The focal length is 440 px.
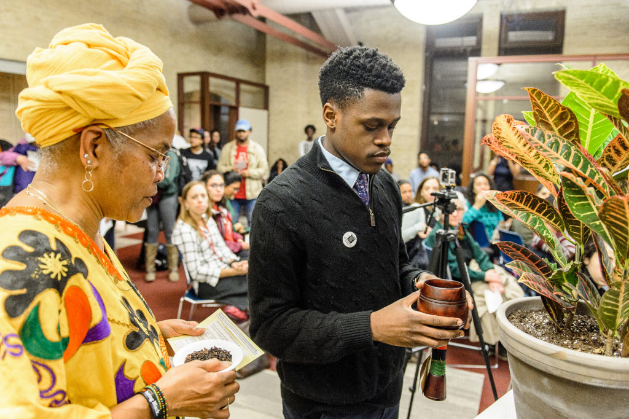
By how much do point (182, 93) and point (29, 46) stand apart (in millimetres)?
2845

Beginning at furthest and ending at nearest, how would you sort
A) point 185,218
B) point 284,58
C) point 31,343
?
point 284,58 → point 185,218 → point 31,343

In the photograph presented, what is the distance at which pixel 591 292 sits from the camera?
806 millimetres

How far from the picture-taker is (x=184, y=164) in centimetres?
496

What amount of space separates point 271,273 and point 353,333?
252 mm

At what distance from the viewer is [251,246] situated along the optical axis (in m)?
1.16

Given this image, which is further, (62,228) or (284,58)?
(284,58)

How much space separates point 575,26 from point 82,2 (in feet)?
27.8

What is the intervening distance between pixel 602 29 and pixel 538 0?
1.21 metres

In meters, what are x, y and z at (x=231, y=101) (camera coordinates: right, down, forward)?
(-1.81, -2.35, 9.56)

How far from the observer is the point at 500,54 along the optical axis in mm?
8680

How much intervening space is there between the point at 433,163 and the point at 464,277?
22.5 ft

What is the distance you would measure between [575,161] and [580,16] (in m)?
9.10

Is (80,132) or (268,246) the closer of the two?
(80,132)

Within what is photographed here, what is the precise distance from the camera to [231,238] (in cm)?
405

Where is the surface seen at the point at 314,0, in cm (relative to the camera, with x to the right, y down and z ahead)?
(1, -380, 797)

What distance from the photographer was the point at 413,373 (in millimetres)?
3066

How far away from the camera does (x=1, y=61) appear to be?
5.85m

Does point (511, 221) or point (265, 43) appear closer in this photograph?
point (511, 221)

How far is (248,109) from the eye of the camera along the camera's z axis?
9.82 metres

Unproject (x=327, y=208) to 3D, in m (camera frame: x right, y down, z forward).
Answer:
(0.03, 0.00, 1.17)

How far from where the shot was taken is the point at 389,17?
9391 mm

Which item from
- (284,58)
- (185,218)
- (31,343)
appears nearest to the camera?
(31,343)
